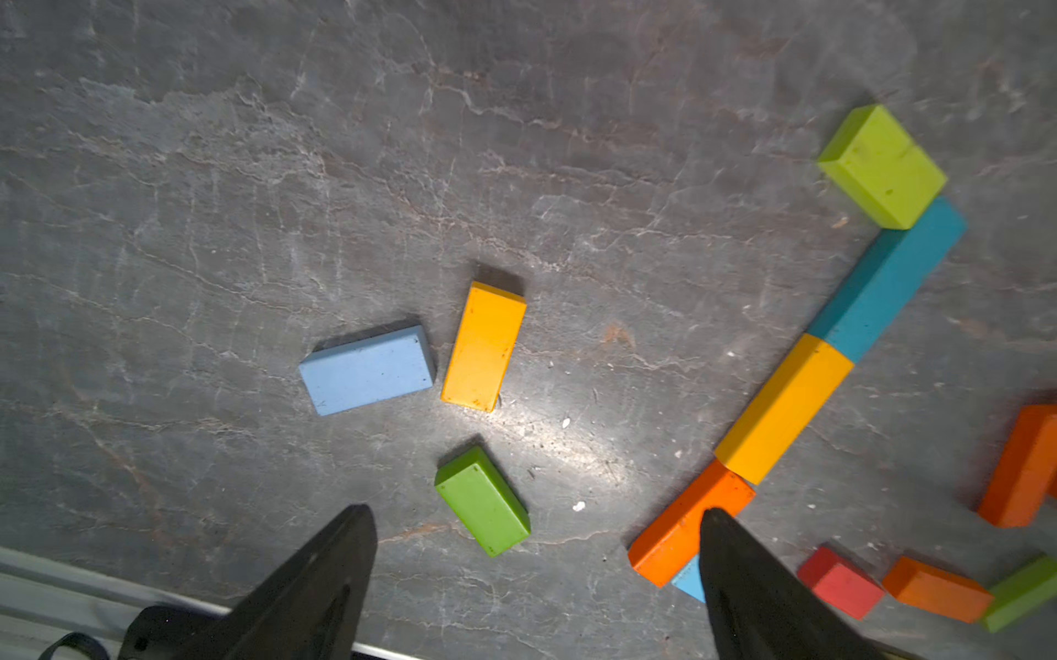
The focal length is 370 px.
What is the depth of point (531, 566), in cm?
24.9
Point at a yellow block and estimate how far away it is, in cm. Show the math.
Location: (812, 369)
Edge pixels: (759, 391), (805, 427)
Span in pixels = √((805 - 759)² + (427 - 391)²) = 58 px
Physical span ≈ 3.3 cm
Depth = focal length · physical span / span in pixels = 370 · 3.3 / 58 = 21.1 cm
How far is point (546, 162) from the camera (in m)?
0.180
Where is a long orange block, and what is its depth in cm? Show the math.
Location: (666, 546)
Edge pixels: (640, 573), (737, 475)
Span in pixels = √((737 - 640)² + (573 - 475)²) = 138 px
Physical span ≈ 8.7 cm
Depth = focal length · physical span / span in pixels = 370 · 8.7 / 138 = 23.3 cm
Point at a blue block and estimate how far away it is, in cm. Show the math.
Location: (380, 367)
Edge pixels: (306, 387), (428, 355)
Span in pixels = √((428 - 306)² + (387 - 355)²) = 126 px
Physical span ≈ 6.1 cm
Depth = focal length · physical span / span in pixels = 370 · 6.1 / 126 = 17.9 cm
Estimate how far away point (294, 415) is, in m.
0.201
